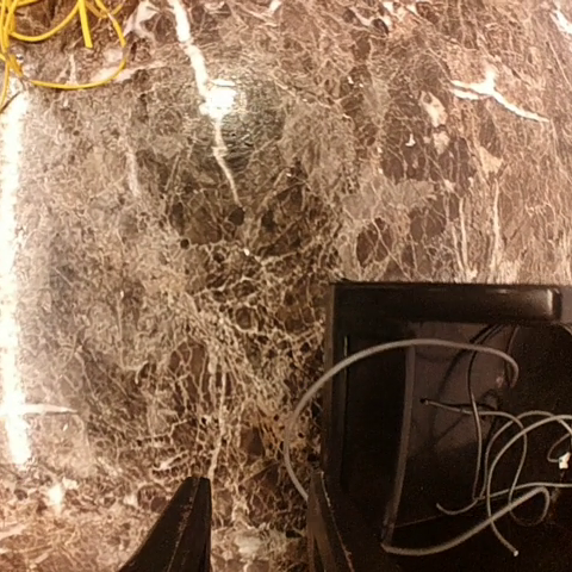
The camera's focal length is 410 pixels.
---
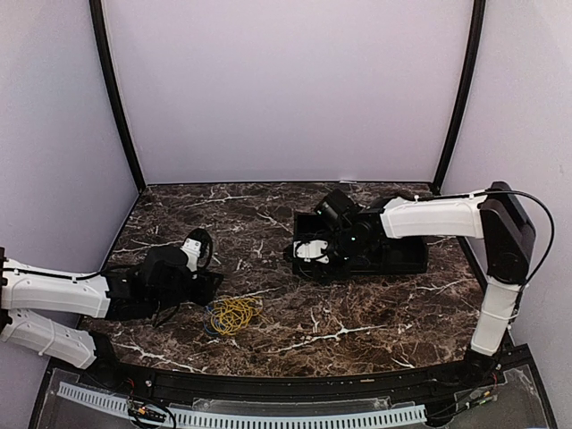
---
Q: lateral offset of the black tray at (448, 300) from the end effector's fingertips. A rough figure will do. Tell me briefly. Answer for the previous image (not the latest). Roughly 48mm to the right for the black tray at (448, 300).
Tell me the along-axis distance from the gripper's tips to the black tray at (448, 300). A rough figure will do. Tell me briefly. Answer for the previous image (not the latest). 23mm along the approach axis.
